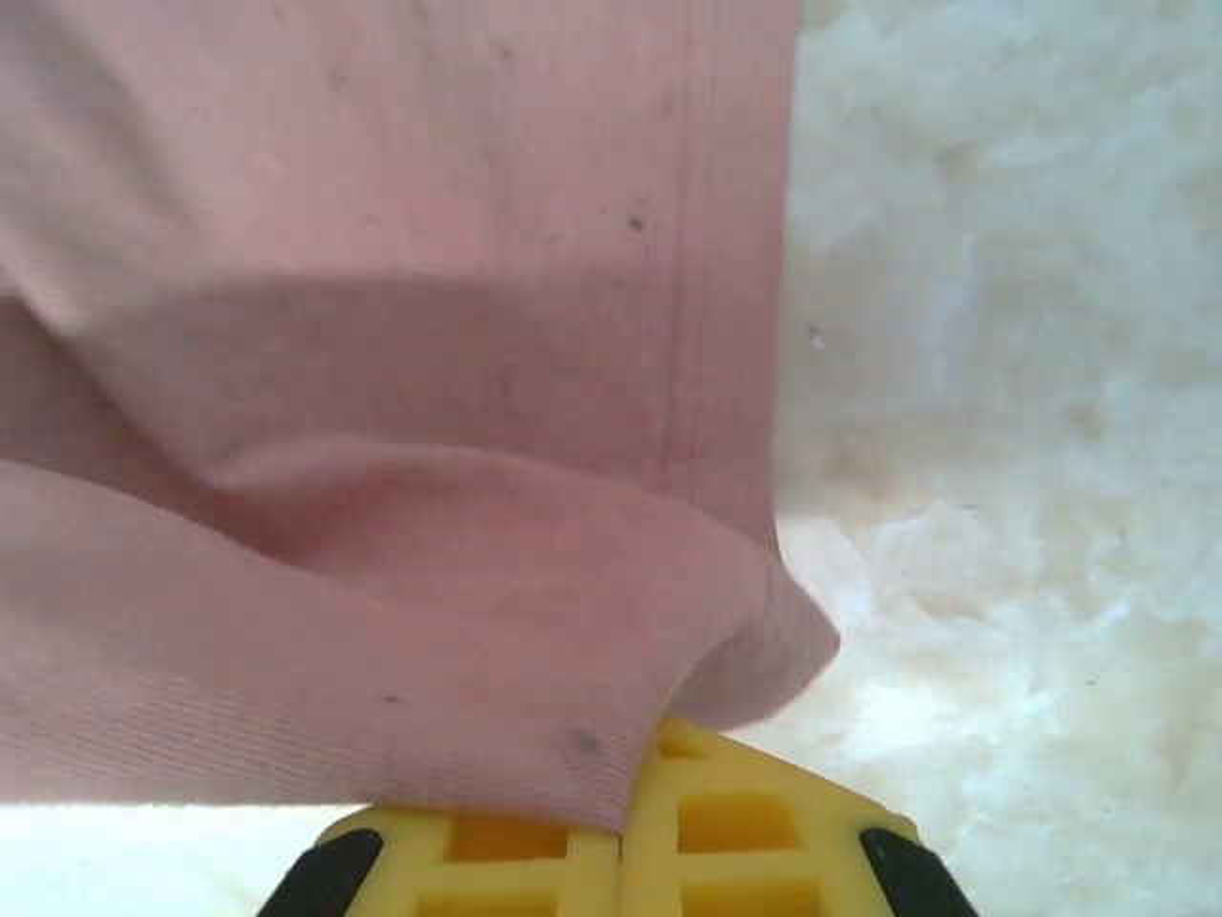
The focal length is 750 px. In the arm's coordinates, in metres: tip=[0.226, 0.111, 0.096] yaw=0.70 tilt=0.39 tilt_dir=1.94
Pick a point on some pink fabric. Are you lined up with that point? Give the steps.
Pink fabric: pixel (388, 316)
Spot straight below the gripper: (561, 580)
Gap right in the picture ≈ -0.039 m
Gap up in the picture ≈ 0.063 m
Picture right, in the arm's axes = (cos(yaw), sin(yaw)) = (cos(0.70), sin(0.70)) = (0.765, 0.644)
Picture up, in the arm's axes = (-sin(yaw), cos(yaw)) = (-0.644, 0.765)
Move = gap right · picture right + gap up · picture up = -0.039 · (0.765, 0.644) + 0.063 · (-0.644, 0.765) = (-0.070, 0.023) m
New position = tip + move = (0.226, 0.111) + (-0.070, 0.023) = (0.156, 0.134) m
Length of the move = √((-0.070)² + 0.023²) = 0.074 m
Lined up (within 0.02 m)? 0.074 ≥ 0.02, so no
